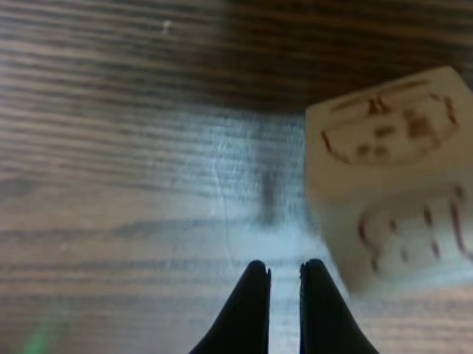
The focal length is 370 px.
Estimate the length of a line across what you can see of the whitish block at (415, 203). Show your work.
Real span ≈ 3.9 cm
Edge pixels: (393, 82), (430, 286)
Span in the image = √((430 − 393)² + (286 − 82)²) = 207 px
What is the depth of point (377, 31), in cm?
7.1
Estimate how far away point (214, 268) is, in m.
0.116
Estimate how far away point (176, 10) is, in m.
0.072
